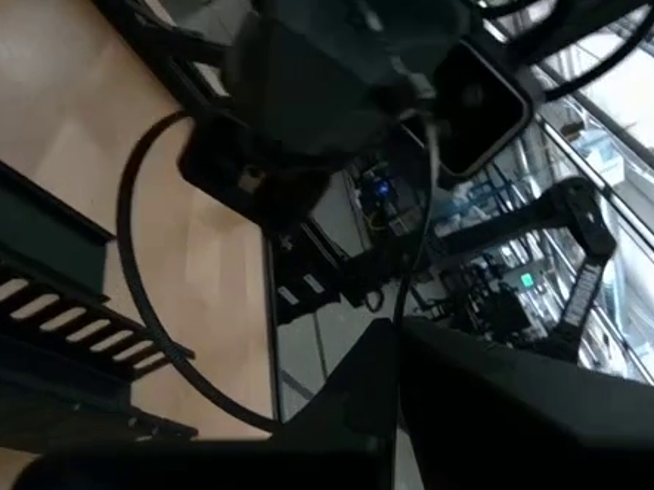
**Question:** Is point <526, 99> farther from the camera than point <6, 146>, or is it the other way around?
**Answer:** point <6, 146>

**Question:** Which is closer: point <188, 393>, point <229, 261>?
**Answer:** point <188, 393>

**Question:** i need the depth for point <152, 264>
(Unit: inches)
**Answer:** about 14.0 inches

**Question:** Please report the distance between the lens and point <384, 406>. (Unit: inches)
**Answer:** about 2.4 inches

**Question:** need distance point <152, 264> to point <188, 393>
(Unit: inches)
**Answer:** about 3.8 inches

